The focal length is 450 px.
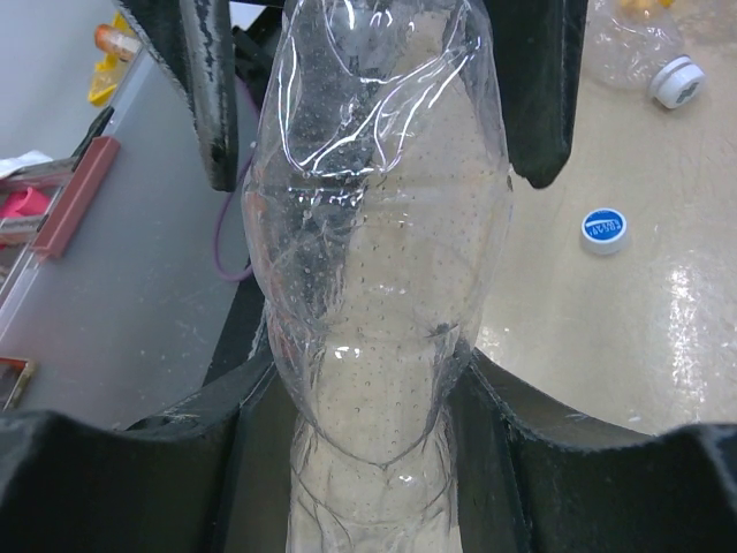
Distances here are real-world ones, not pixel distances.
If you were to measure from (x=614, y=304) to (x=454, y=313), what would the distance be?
0.264 m

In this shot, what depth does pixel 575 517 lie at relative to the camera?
5.4cm

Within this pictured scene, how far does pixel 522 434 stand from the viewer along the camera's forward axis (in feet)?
0.210

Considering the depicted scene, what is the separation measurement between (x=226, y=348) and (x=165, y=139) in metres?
0.387

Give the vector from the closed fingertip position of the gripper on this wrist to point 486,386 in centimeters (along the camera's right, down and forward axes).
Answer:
(2.4, 0.3, -5.6)

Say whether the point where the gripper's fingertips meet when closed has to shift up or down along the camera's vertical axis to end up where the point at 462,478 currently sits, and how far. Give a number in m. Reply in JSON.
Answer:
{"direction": "down", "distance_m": 0.029}

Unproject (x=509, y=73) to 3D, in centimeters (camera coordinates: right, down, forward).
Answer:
(3.4, -5.4, 11.6)

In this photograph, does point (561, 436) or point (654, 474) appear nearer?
point (654, 474)

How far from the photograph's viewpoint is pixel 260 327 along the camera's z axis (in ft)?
1.370

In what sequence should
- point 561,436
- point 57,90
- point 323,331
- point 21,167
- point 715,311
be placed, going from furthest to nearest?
point 57,90 > point 21,167 > point 715,311 > point 323,331 > point 561,436

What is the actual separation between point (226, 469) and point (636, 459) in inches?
2.22

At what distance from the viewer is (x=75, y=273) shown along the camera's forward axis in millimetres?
597

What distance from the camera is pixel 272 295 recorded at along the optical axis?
8.7 centimetres

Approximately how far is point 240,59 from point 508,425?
1.246 feet

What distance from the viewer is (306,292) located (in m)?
0.081

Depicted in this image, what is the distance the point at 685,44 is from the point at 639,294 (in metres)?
0.228

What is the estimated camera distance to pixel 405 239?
0.074m

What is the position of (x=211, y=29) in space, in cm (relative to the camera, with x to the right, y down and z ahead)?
(-2.9, -4.4, 7.7)

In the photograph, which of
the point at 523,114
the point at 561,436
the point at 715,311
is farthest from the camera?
the point at 715,311

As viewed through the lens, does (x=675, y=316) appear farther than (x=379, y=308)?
Yes

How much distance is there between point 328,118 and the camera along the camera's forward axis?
0.073 m

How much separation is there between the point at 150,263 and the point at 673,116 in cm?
54.1

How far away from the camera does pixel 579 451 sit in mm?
45

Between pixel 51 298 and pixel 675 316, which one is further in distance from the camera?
pixel 51 298

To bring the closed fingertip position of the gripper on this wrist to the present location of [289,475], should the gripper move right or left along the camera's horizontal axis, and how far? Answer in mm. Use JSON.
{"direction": "left", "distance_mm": 21}

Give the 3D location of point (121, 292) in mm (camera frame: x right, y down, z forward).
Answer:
(-304, 10, 534)

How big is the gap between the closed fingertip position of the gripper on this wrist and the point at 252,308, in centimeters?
30.6
